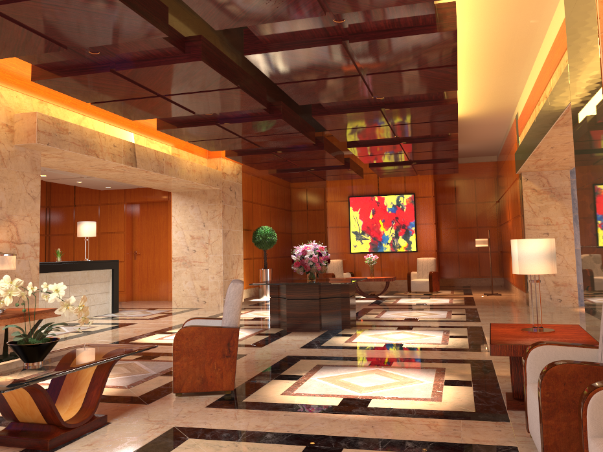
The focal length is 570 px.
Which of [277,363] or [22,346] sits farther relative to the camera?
[277,363]

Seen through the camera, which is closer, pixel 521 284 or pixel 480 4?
pixel 480 4

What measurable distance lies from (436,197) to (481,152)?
6.97ft

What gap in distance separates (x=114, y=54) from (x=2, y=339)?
3.98 m

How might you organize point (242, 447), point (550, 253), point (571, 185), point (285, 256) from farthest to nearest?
point (285, 256)
point (571, 185)
point (550, 253)
point (242, 447)

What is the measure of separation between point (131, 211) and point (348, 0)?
12408 mm

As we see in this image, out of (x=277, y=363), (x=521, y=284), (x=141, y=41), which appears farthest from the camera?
(x=521, y=284)

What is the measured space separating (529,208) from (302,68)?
716cm

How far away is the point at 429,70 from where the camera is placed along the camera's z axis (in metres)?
6.58

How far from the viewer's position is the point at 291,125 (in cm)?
939

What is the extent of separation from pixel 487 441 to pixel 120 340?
612 cm

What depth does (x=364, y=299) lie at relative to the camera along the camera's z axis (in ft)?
46.7

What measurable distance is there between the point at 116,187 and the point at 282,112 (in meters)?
7.02

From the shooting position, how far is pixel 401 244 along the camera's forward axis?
1693cm

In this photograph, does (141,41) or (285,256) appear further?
(285,256)

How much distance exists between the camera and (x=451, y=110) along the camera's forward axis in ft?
28.1

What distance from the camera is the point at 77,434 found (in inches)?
155

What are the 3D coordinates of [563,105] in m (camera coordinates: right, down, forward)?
(2.97, -1.37, 6.42)

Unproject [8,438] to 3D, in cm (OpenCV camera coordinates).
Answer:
(-190, 138, 379)

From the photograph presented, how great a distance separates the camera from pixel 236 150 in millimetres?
12052

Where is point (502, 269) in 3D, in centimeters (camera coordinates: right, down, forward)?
(619, 133, 1768)

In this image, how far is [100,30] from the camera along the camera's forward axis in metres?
5.18

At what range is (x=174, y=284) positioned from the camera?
1370cm
